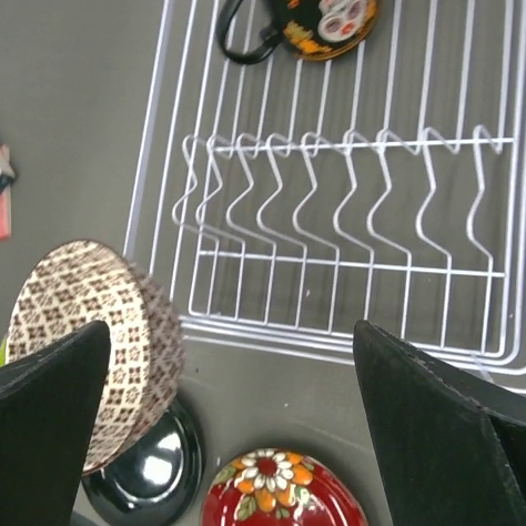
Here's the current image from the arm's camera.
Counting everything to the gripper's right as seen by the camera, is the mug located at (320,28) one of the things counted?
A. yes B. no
A
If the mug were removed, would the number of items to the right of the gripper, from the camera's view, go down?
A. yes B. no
A
